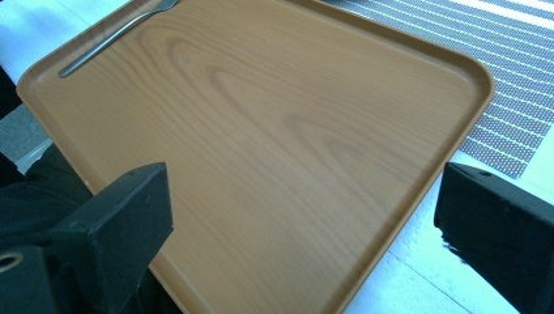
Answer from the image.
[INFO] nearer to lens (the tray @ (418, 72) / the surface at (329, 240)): The surface at (329, 240)
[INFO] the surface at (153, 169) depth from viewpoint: 8.3 centimetres
